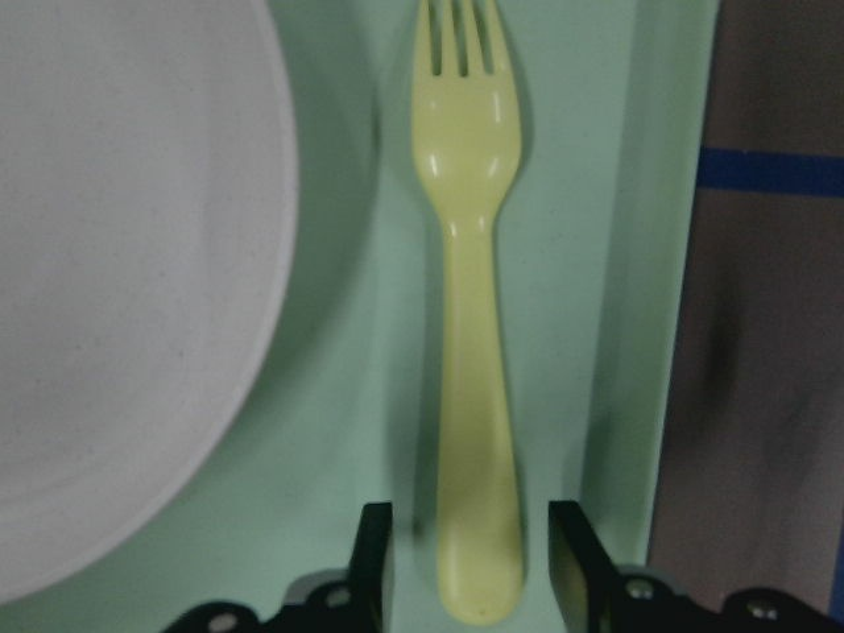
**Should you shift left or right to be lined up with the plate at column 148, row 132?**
left

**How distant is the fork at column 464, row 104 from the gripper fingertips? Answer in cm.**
11

